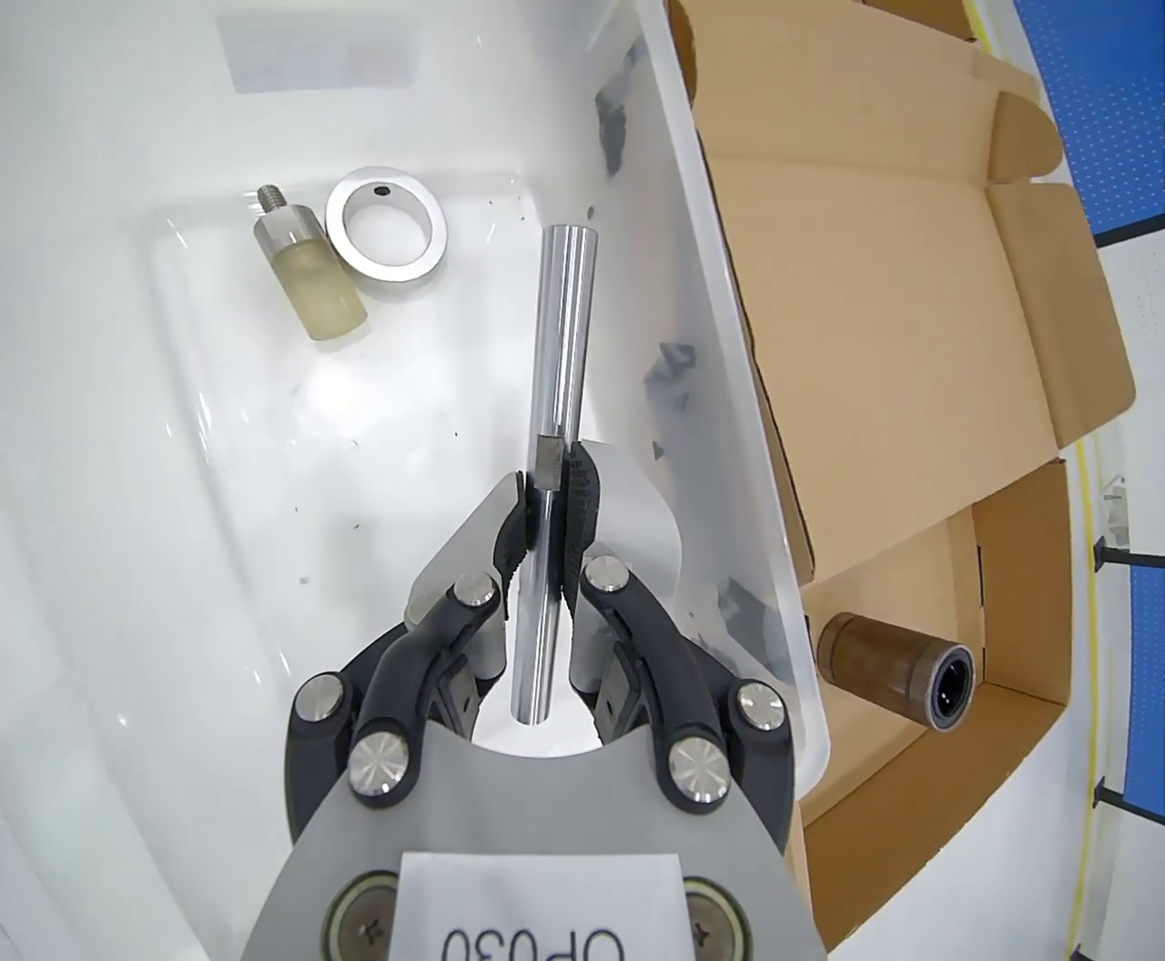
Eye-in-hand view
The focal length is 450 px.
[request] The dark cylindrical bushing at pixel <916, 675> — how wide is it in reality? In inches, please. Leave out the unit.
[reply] 1.9
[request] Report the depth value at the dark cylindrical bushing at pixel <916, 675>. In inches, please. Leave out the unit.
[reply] 9.1
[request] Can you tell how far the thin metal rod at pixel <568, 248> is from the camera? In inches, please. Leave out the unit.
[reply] 4.4
